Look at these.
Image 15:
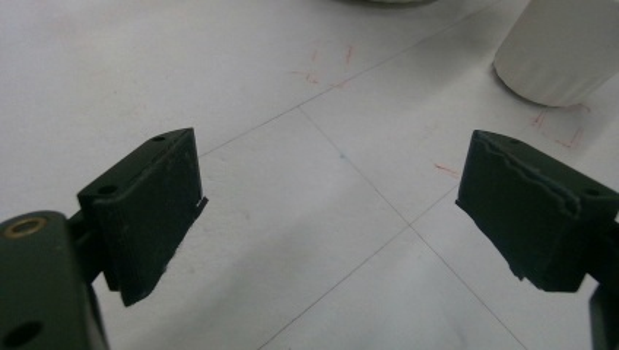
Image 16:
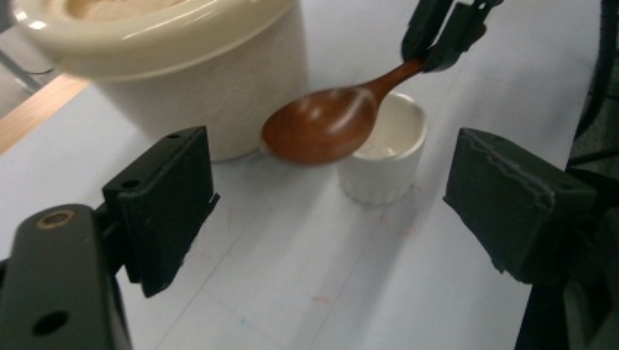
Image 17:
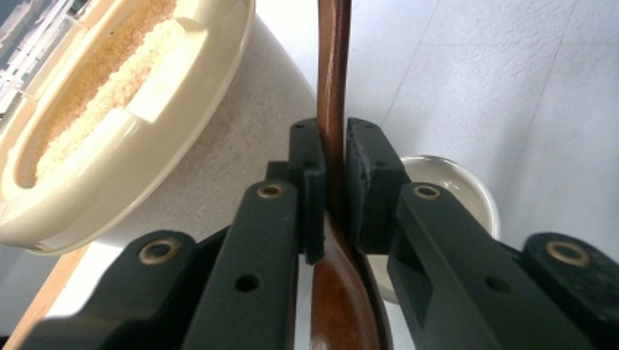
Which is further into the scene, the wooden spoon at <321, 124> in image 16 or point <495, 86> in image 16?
point <495, 86> in image 16
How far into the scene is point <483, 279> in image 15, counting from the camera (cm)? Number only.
14.4
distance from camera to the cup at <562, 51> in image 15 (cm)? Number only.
17.0
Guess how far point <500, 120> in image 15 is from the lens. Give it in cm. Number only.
19.6
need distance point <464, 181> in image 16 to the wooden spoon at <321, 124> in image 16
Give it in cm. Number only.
8.0
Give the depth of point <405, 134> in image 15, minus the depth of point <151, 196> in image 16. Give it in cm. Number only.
11.2
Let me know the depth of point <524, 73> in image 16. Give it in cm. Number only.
30.9
